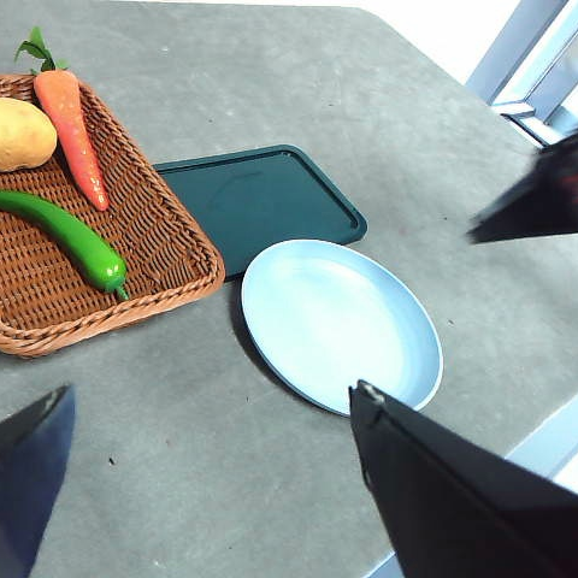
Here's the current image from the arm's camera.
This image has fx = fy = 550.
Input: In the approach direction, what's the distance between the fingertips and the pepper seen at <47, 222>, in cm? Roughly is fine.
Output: 33 cm
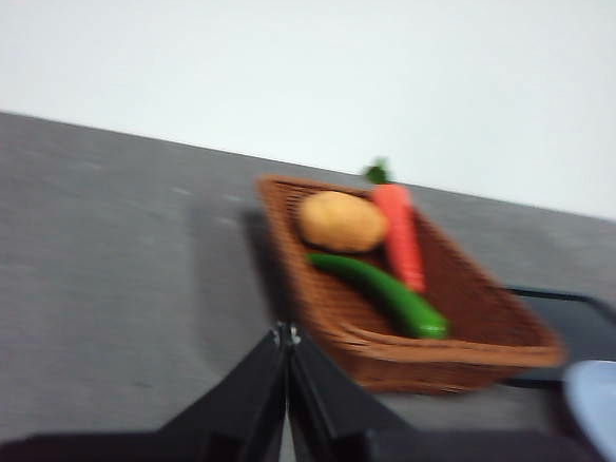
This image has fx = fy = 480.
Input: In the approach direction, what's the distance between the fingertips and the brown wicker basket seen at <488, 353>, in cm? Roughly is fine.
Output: 15 cm
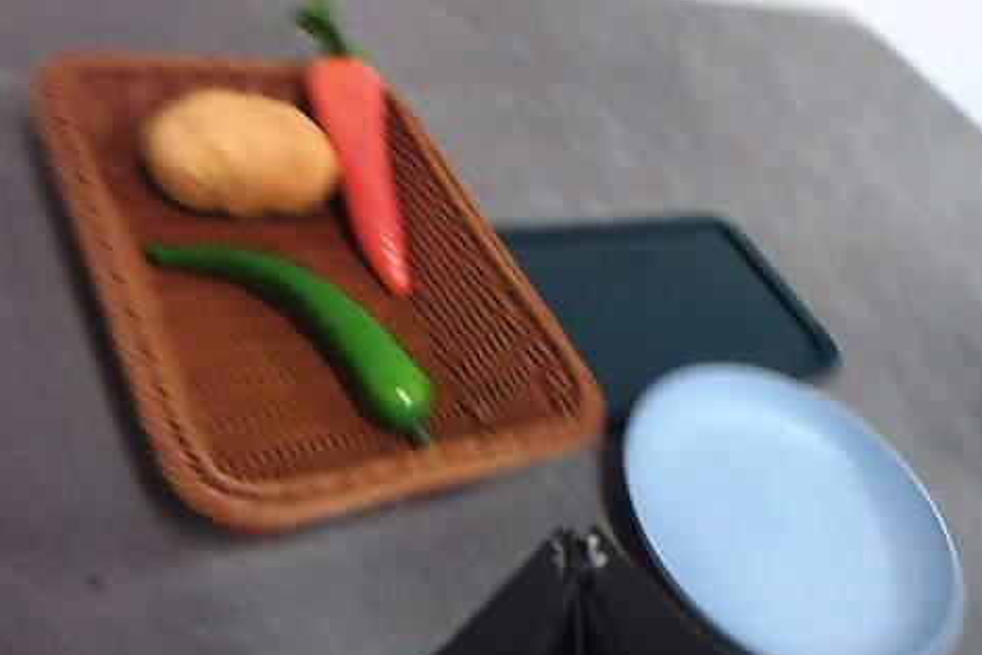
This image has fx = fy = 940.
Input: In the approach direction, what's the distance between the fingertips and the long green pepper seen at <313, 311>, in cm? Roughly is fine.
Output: 32 cm
